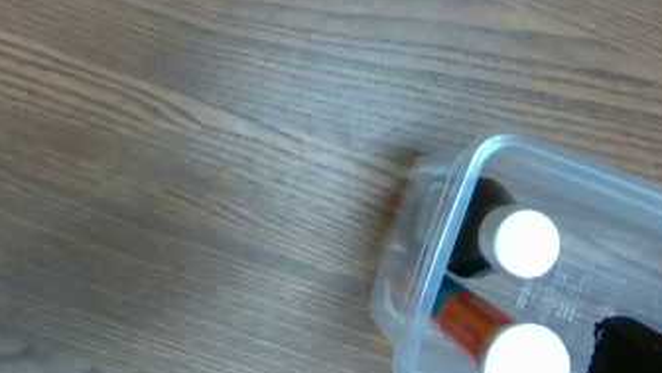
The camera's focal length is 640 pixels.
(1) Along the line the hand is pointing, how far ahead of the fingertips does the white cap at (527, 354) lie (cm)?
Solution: 11.2
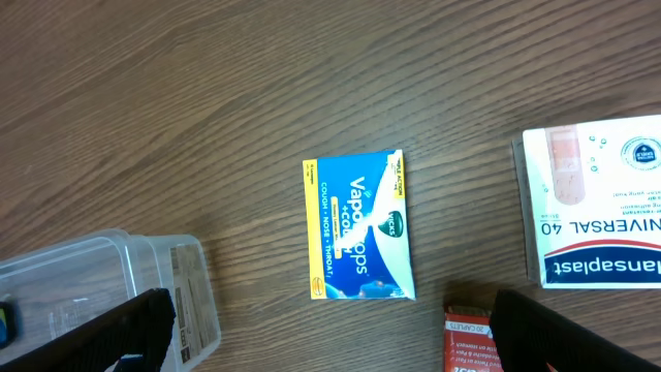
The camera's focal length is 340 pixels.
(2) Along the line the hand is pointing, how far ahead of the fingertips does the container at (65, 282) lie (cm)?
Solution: 21.7
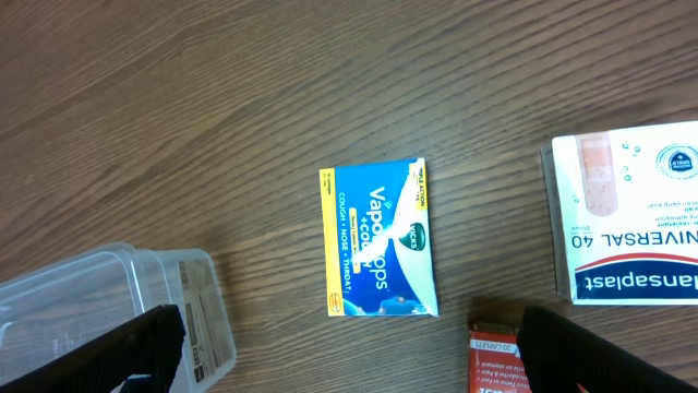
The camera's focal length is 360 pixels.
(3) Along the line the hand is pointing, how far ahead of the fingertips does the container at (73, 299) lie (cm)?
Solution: 21.5
